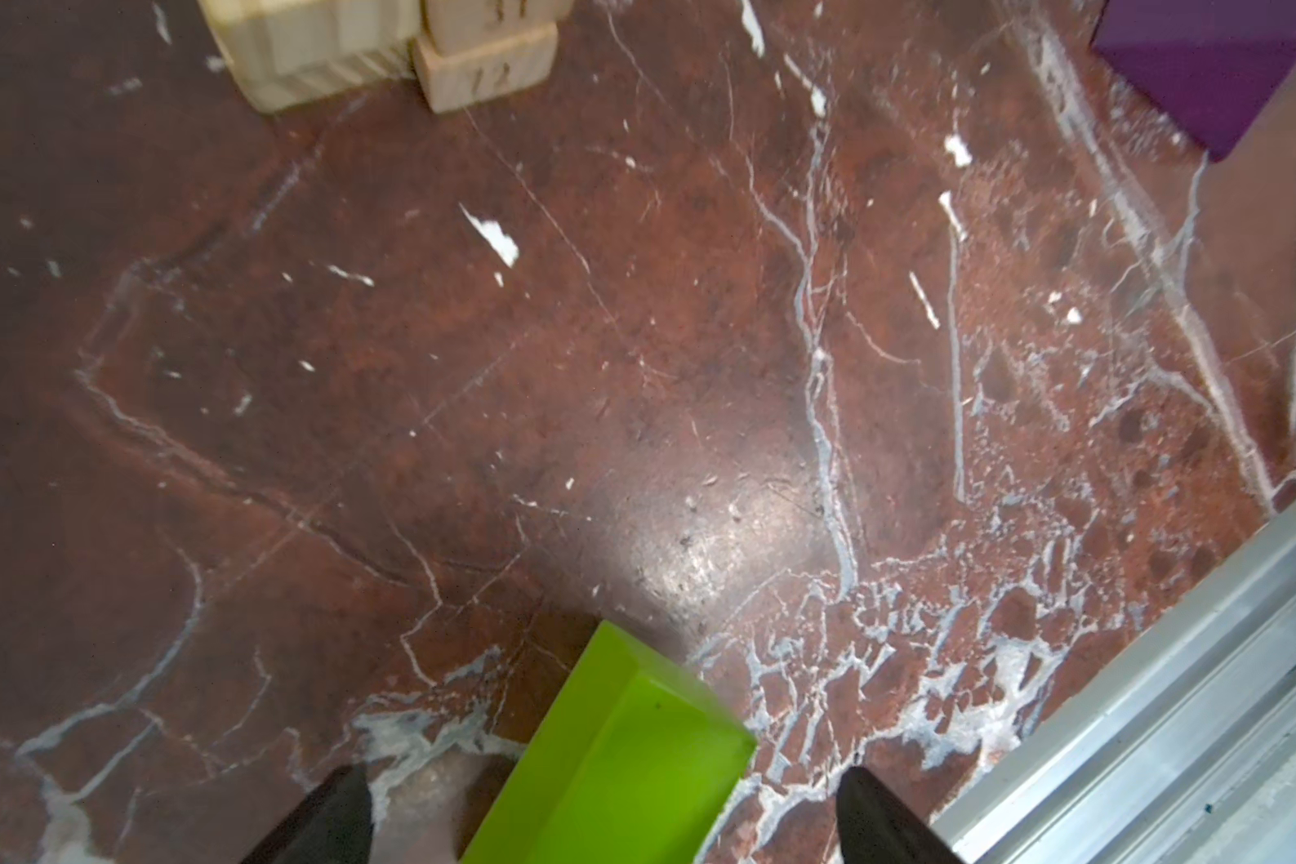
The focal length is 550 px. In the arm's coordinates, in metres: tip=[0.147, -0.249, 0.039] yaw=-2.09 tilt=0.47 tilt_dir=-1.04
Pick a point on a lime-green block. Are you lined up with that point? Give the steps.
Lime-green block: pixel (626, 773)
Spot straight below the gripper: (601, 796)
Error right in the picture ≈ 0.004 m
Error up in the picture ≈ 0.003 m
Picture right, in the arm's axes = (cos(yaw), sin(yaw)) = (cos(-2.09), sin(-2.09)) = (-0.496, -0.868)
Picture up, in the arm's axes = (-sin(yaw), cos(yaw)) = (0.868, -0.496)
Move = error right × picture right + error up × picture up = 0.004 × (-0.496, -0.868) + 0.003 × (0.868, -0.496) = (0.001, -0.005) m
Target = tip + move = (0.147, -0.249) + (0.001, -0.005) = (0.148, -0.254) m
Length of the move = √(0.001² + (-0.005)²) = 0.005 m
Lined up (within 0.02 m)? 0.005 < 0.02, so yes
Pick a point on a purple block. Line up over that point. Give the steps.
Purple block: pixel (1209, 55)
Spot straight below the gripper: (601, 796)
Error right in the picture ≈ 0.159 m
Error up in the picture ≈ 0.149 m
Picture right, in the arm's axes = (cos(yaw), sin(yaw)) = (cos(-2.09), sin(-2.09)) = (-0.496, -0.868)
Picture up, in the arm's axes = (-sin(yaw), cos(yaw)) = (0.868, -0.496)
Move = error right × picture right + error up × picture up = 0.159 × (-0.496, -0.868) + 0.149 × (0.868, -0.496) = (0.050, -0.212) m
Target = tip + move = (0.147, -0.249) + (0.050, -0.212) = (0.197, -0.461) m
Length of the move = √(0.050² + (-0.212)²) = 0.218 m
Lined up to begin with (within 0.02 m)? 0.218 ≥ 0.02, so no
